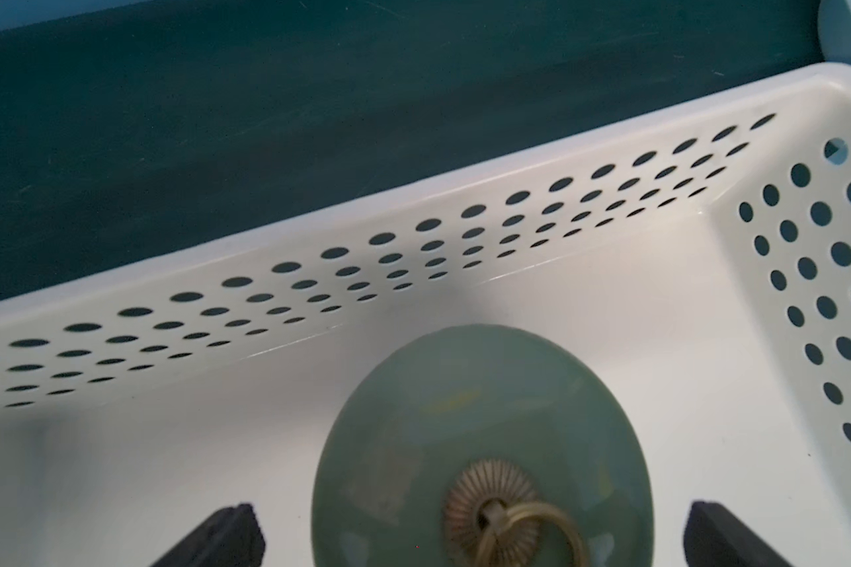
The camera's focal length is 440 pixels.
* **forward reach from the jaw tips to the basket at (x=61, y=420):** 70 mm
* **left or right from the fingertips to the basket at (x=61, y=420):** Left
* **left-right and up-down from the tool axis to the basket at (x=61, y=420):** 166 mm to the left and 46 mm down
